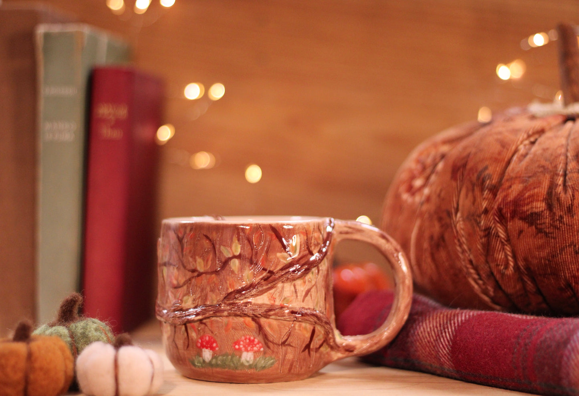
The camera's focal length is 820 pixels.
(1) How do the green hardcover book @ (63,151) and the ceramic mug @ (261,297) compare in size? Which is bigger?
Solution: green hardcover book
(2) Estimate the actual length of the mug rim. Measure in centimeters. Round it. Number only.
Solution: 9
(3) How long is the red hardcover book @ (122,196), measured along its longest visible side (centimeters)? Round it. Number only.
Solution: 17
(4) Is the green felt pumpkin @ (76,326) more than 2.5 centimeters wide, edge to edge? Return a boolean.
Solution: true
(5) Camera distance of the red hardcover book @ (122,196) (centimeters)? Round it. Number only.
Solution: 52
